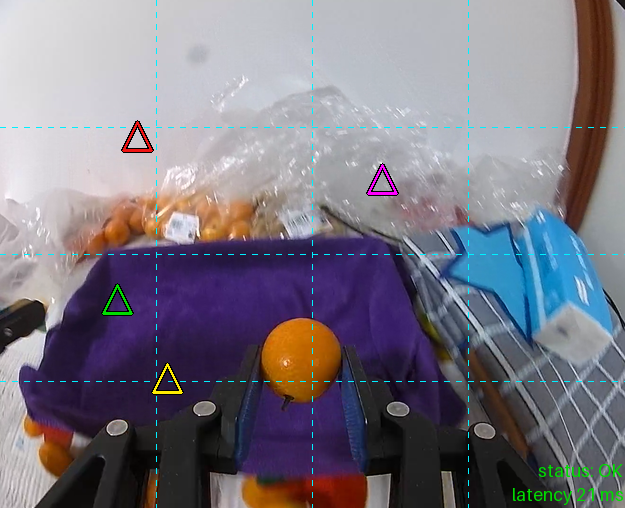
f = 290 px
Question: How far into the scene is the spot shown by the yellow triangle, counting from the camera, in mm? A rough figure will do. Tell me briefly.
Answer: Around 205 mm.

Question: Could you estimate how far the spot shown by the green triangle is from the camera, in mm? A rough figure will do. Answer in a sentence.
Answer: I'd say 273 mm.

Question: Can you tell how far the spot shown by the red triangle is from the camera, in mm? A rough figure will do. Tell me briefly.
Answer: Maybe 375 mm.

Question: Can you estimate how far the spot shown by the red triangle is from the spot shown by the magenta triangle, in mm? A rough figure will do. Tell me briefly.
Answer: Roughly 375 mm in a straight line.

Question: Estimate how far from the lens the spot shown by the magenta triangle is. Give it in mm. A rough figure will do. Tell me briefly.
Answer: 370 mm.

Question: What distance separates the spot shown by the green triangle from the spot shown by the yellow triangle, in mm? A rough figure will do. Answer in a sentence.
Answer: My estimate is 132 mm.

